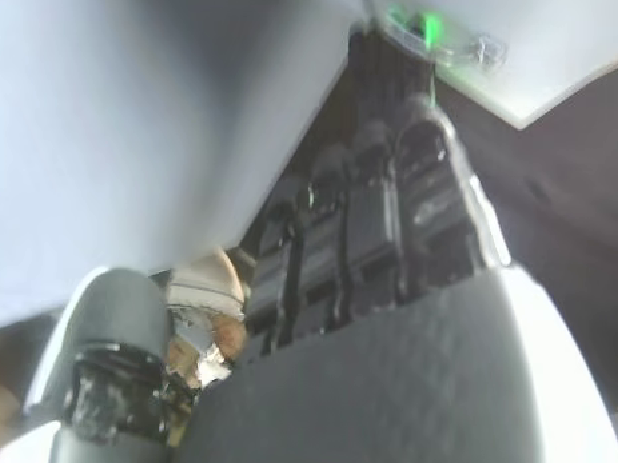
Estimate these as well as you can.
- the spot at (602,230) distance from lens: 924 millimetres
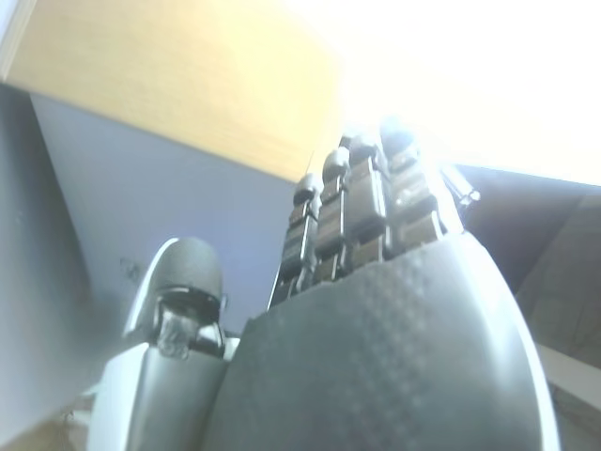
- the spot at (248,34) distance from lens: 228 millimetres
